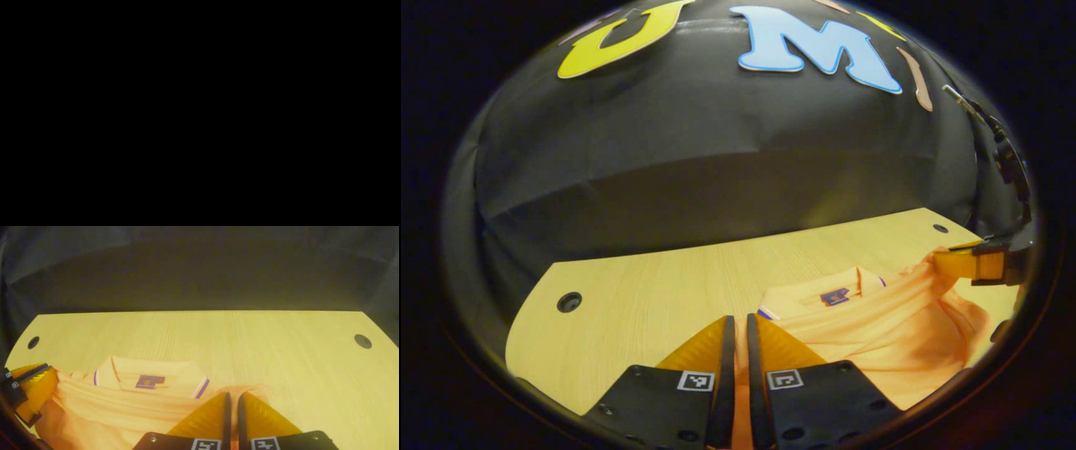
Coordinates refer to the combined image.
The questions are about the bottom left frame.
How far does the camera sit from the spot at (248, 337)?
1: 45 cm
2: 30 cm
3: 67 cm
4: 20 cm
2
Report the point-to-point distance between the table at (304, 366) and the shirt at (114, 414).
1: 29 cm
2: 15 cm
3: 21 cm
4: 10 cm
1
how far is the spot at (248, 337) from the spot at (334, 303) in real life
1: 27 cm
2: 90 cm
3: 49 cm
1
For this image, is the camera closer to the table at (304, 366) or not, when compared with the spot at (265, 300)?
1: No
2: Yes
2
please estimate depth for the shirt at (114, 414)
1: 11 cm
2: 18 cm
2
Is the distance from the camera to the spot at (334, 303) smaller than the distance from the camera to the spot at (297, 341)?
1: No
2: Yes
1
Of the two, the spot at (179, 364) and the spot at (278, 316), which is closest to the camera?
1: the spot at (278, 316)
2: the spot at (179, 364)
2
